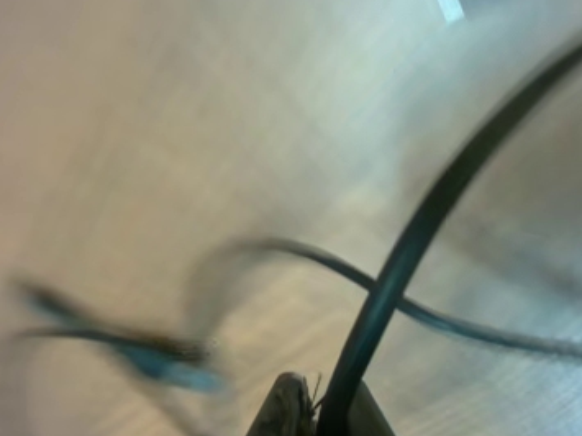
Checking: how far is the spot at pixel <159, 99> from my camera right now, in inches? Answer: 8.4
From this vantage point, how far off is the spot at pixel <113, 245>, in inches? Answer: 9.5
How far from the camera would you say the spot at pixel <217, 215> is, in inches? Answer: 8.6
